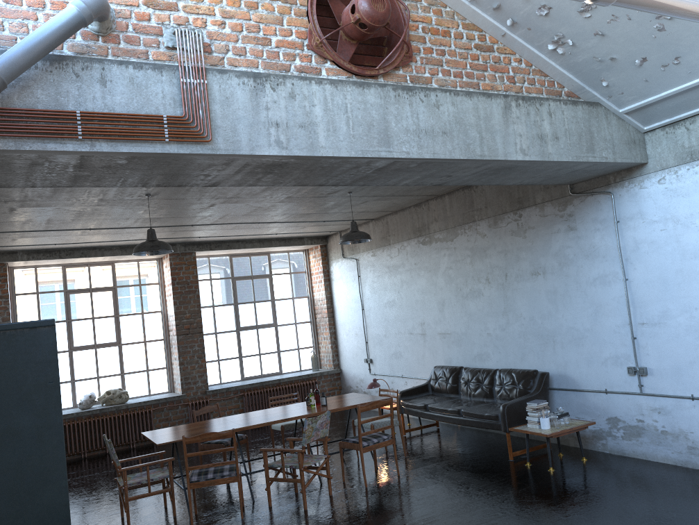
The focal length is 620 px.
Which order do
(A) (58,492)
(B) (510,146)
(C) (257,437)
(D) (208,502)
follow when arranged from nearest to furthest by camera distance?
(A) (58,492)
(B) (510,146)
(D) (208,502)
(C) (257,437)

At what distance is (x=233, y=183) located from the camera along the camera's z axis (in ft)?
18.6

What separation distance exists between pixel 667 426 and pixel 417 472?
298 centimetres

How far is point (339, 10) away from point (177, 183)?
83.6 inches

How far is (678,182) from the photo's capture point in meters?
6.70

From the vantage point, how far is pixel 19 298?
11931 mm

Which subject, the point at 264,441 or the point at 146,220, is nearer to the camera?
the point at 146,220

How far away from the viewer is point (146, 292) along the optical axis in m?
13.1

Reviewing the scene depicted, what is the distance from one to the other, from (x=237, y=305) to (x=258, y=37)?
31.3 feet

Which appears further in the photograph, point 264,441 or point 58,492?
point 264,441

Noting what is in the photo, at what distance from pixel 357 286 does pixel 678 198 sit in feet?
24.1

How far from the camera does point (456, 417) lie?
29.0 feet

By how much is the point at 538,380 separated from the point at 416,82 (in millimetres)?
4620

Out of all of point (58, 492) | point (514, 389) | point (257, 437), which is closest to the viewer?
point (58, 492)

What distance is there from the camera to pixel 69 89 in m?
4.17

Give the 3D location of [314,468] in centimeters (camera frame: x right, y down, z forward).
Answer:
(-42, 247, 739)

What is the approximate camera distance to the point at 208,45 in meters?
4.79

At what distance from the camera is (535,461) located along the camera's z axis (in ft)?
25.3

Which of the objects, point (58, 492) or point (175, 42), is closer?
point (58, 492)

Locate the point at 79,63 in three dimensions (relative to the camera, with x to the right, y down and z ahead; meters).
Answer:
(-1.85, -1.36, 4.22)

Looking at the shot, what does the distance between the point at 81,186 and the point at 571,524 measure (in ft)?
17.1

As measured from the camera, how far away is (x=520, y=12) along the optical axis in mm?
5844

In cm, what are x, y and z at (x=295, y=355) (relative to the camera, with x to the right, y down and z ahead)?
(-127, 220, 1448)
